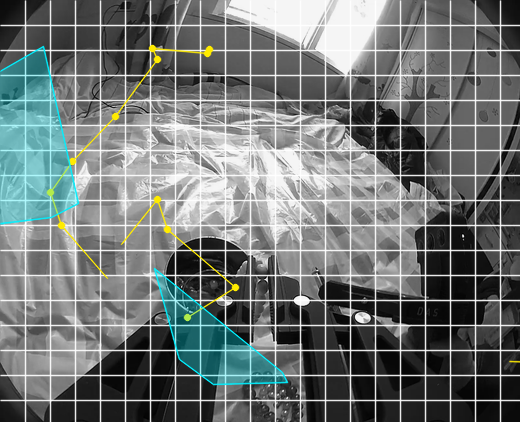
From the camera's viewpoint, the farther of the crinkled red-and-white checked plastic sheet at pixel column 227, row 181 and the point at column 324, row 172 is the point at column 324, row 172.
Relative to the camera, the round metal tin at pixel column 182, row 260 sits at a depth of 208 millimeters.
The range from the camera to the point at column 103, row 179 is 249 millimeters.
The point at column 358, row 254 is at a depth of 348 millimeters.
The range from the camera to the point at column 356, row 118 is 1085 millimeters.
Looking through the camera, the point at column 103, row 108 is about 430 millimeters away.
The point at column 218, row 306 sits 75 millimeters from the camera.
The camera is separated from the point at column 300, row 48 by 878 millimeters.
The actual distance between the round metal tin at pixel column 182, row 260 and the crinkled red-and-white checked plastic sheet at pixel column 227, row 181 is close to 215 millimeters.
